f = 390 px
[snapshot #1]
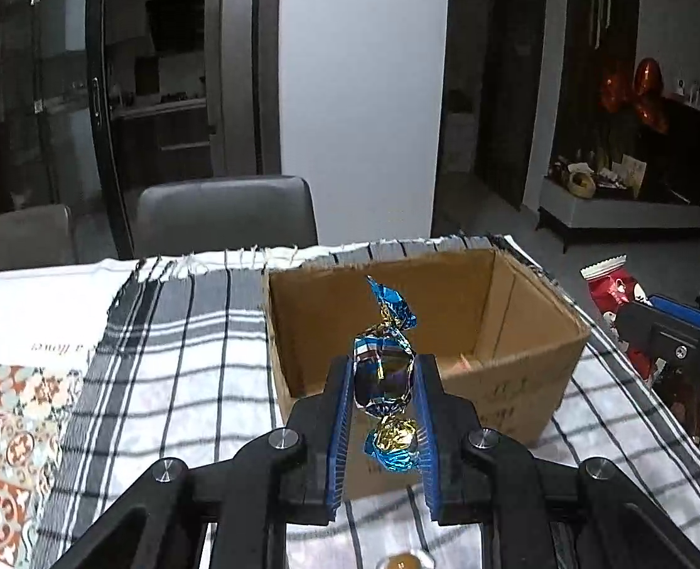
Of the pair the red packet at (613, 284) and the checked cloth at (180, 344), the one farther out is the checked cloth.
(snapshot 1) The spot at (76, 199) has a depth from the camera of one hundred thirty-nine centimetres.
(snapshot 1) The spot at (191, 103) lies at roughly two hundred seventy-eight centimetres from the camera.
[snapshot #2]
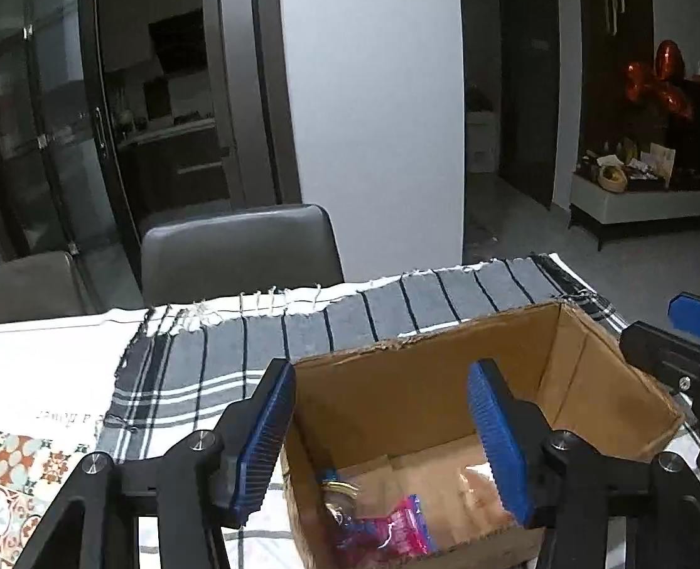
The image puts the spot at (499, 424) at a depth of nine centimetres.
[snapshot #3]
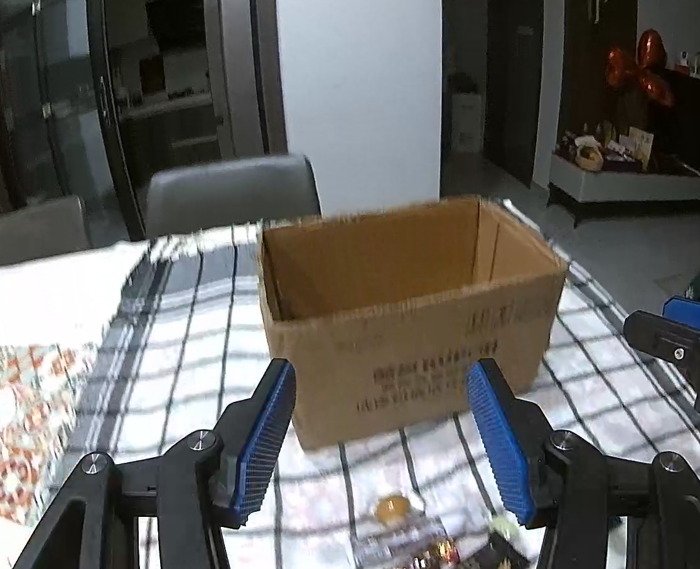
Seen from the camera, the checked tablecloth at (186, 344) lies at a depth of forty-five centimetres.
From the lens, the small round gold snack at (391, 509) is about twenty-six centimetres away.
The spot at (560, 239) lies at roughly one hundred ninety-nine centimetres from the camera.
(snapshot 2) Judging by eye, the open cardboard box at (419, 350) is twenty-six centimetres from the camera.
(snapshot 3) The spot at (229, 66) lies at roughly one hundred thirty-three centimetres from the camera.
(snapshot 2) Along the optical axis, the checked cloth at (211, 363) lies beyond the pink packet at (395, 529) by twenty-two centimetres.
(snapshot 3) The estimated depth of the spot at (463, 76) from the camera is three hundred thirteen centimetres.
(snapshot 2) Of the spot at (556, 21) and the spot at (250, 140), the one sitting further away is the spot at (556, 21).
